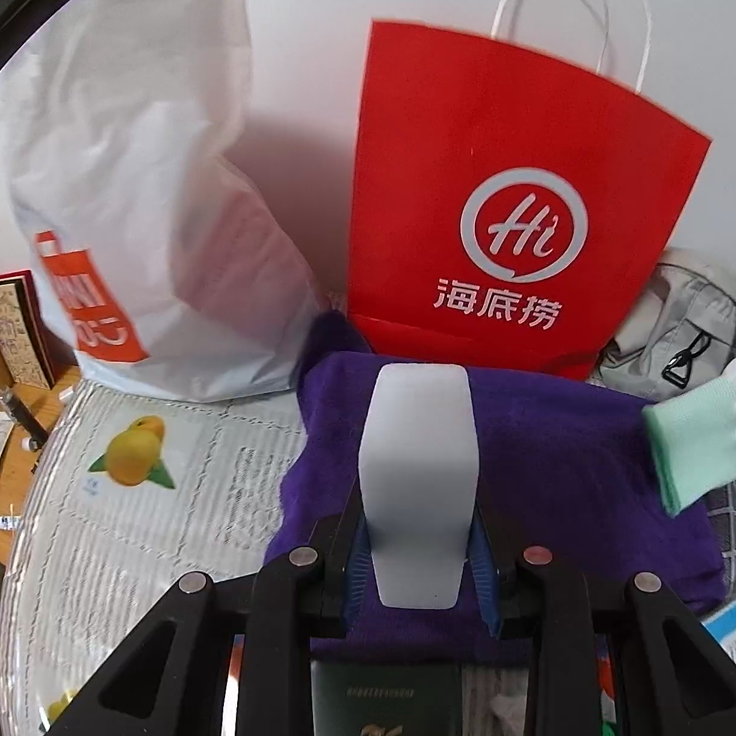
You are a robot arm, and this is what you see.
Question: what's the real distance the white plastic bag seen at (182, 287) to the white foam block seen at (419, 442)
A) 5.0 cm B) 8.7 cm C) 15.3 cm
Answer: C) 15.3 cm

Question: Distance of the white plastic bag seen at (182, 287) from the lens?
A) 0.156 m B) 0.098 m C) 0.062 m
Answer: A) 0.156 m

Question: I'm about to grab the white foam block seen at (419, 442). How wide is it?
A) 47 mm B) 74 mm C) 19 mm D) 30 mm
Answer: D) 30 mm

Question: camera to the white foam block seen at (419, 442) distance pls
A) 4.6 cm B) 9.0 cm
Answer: B) 9.0 cm

